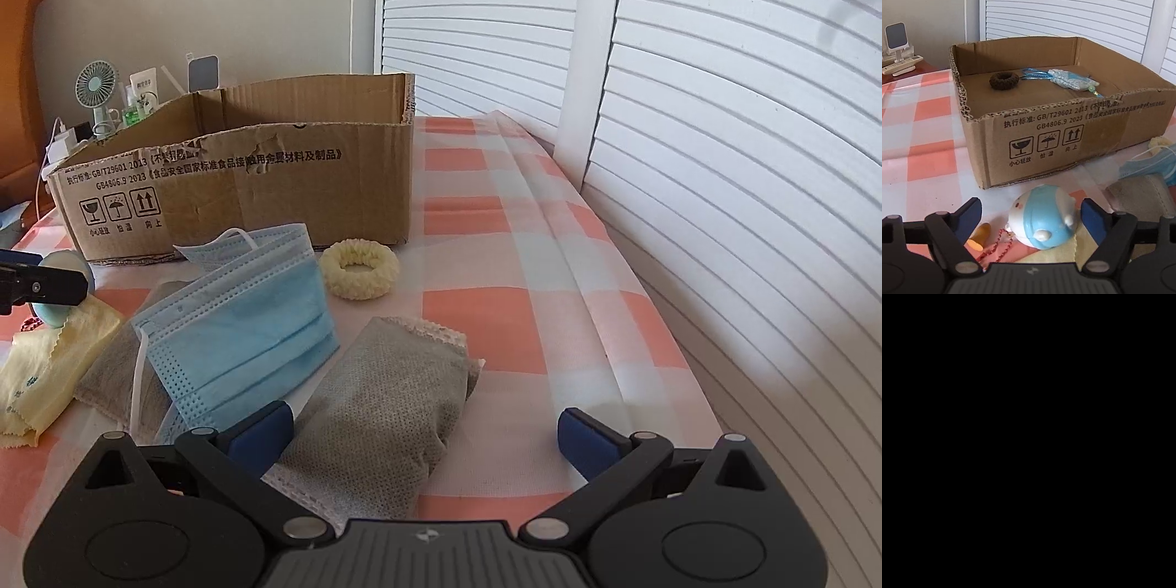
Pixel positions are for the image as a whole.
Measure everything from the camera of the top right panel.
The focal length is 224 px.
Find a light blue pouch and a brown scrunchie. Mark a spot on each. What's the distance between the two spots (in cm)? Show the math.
Light blue pouch: pixel (1071, 79), depth ≈ 30.3 cm
Brown scrunchie: pixel (1003, 79), depth ≈ 31.2 cm
Offset across the image ≈ 9.8 cm
Depth offset = 31.2 − 30.3 = 0.9 cm
Distance = √(offset across the image² + depth offset²) = √(9.8² + 0.9²) = 9.8 cm
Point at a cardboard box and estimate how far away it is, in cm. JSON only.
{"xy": [1082, 133], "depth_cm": 19.9}
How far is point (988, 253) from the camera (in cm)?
15.4
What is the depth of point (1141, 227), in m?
0.087
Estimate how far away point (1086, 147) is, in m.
0.215
